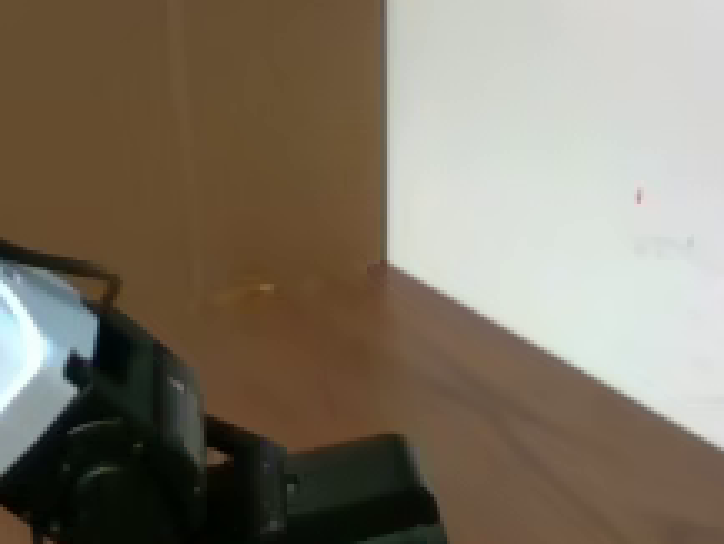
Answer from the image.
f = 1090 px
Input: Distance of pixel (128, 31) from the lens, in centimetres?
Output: 101.2
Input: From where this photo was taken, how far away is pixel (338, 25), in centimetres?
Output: 112.1
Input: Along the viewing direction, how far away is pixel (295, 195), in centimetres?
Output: 115.4
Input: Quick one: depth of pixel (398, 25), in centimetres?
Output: 113.2
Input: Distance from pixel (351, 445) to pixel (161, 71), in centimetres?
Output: 71.7
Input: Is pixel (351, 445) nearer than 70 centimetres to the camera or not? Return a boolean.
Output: true
